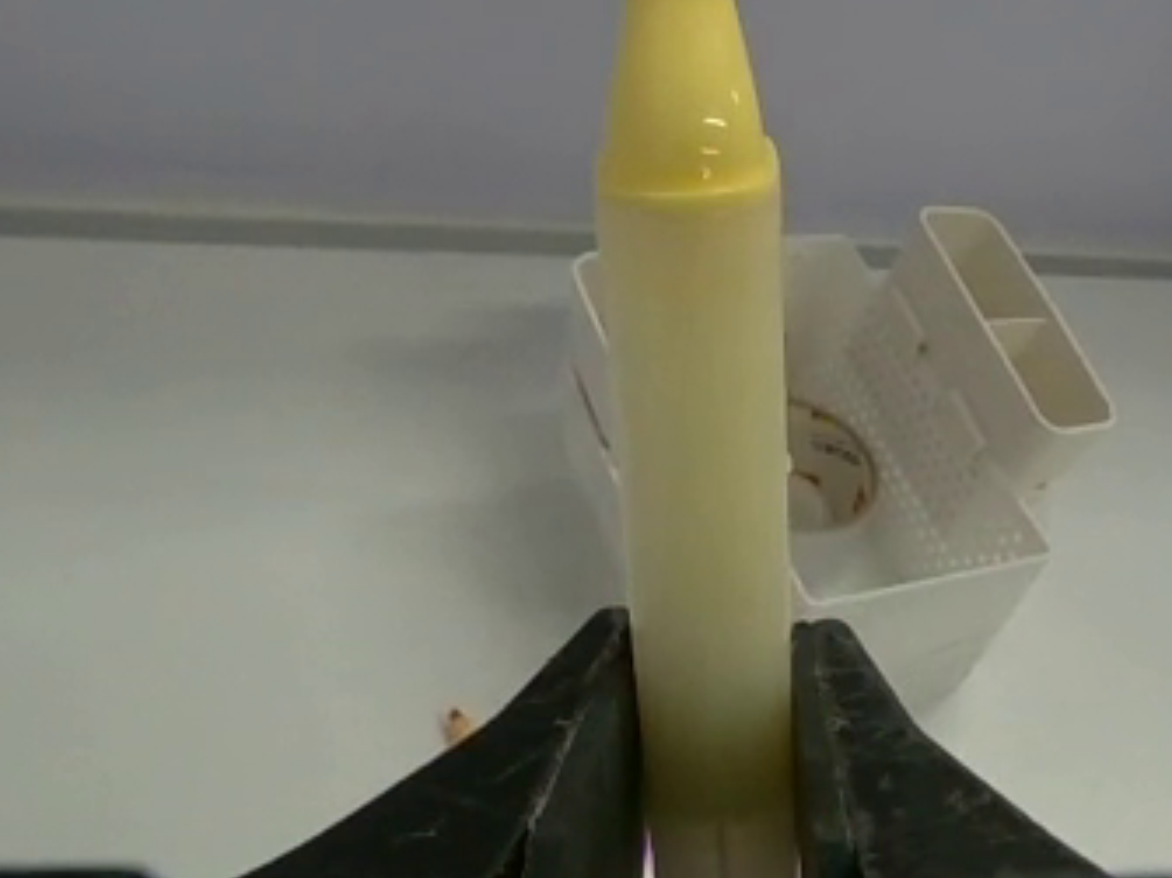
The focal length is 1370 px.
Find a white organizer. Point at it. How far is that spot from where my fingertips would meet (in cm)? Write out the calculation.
Where the fingertips would meet: pixel (722, 641), depth ≈ 14.9 cm
White organizer: pixel (949, 393), depth ≈ 59.5 cm
Forward = object depth - fingertip depth = 59.5 - 14.9 = 44.6 cm
Right of the fingertips ≈ 8.1 cm
Down from the fingertips ≈ -5.9 cm
Straight-line distance = √(forward² + right² + down²) = √(44.6² + 8.1² + (-5.9)²) = 45.7 cm
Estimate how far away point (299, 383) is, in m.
0.625
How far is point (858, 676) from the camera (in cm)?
12.0
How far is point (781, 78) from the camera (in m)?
0.753
